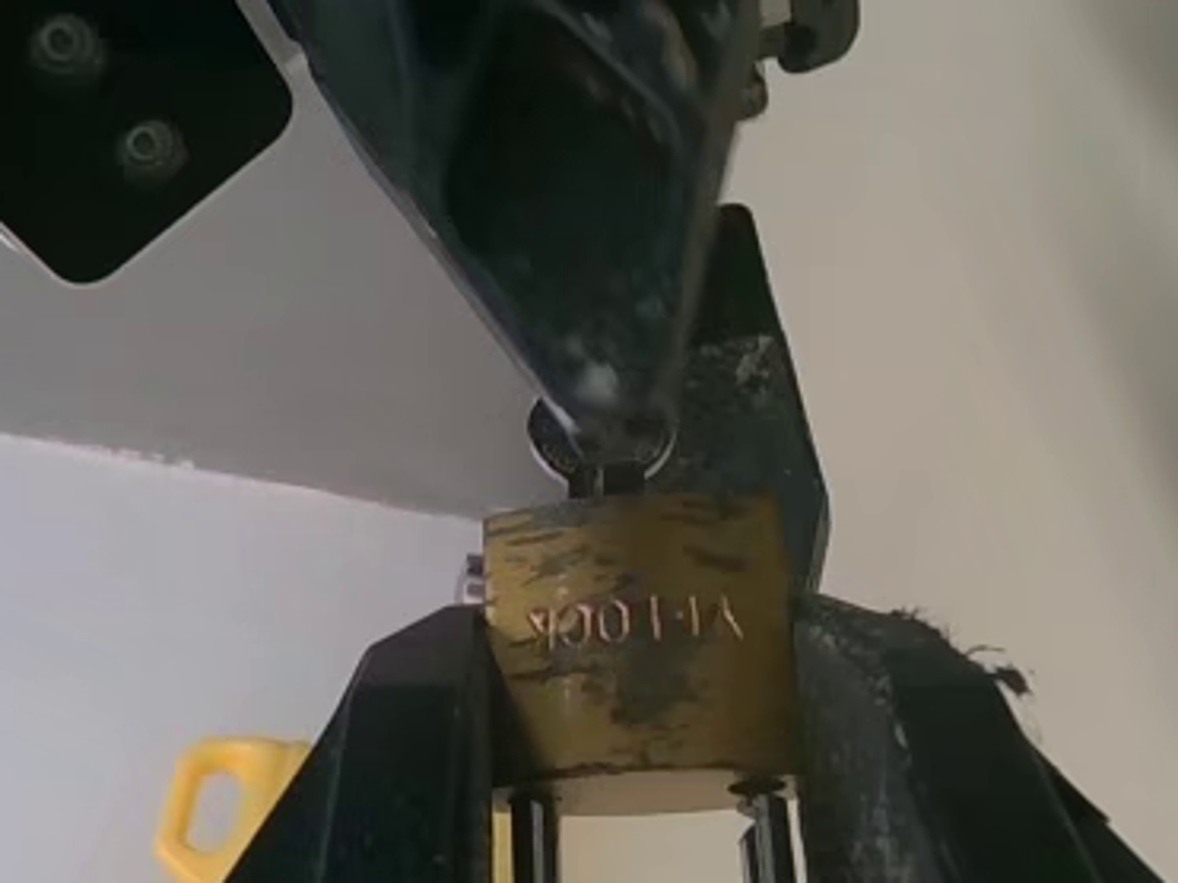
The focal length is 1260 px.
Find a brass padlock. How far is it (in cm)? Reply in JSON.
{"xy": [642, 640], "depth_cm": 9.4}
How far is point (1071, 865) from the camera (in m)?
0.065
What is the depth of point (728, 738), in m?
0.092
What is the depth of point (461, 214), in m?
0.087
